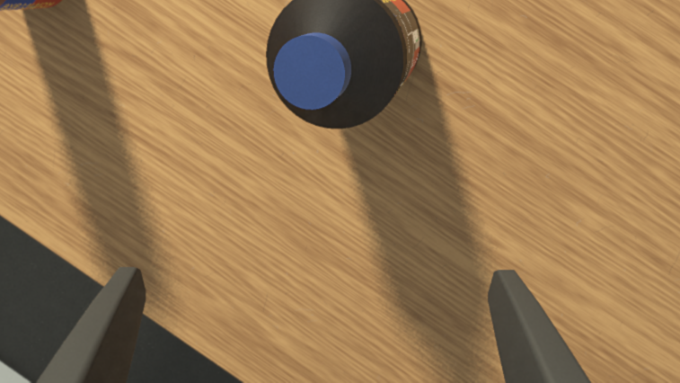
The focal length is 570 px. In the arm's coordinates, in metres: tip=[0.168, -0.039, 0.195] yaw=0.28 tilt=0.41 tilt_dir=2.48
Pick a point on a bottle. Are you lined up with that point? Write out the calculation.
Bottle: at (342, 53)
Where the gripper would land: (413, 101)
Offset right in the picture ≈ -0.019 m
Offset up in the picture ≈ 0.044 m
Picture right, in the arm's axes = (cos(yaw), sin(yaw)) = (cos(0.28), sin(0.28)) = (0.961, 0.276)
Picture up, in the arm's axes = (-sin(yaw), cos(yaw)) = (-0.276, 0.961)
Move = offset right · picture right + offset up · picture up = -0.019 · (0.961, 0.276) + 0.044 · (-0.276, 0.961) = (-0.030, 0.037) m
New position = tip + move = (0.168, -0.039) + (-0.030, 0.037) = (0.138, -0.002) m
Length of the move = √((-0.030)² + 0.037²) = 0.048 m
Lined up (within 0.02 m)? 0.048 ≥ 0.02, so no
